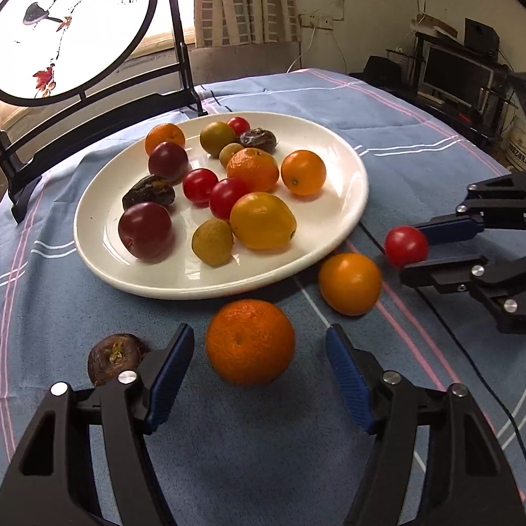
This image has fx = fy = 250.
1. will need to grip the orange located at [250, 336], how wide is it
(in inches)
1.6 inches
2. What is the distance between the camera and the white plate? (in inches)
7.0 inches
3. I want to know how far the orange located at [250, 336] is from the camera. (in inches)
4.2 inches
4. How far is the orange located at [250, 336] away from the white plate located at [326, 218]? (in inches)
4.4 inches
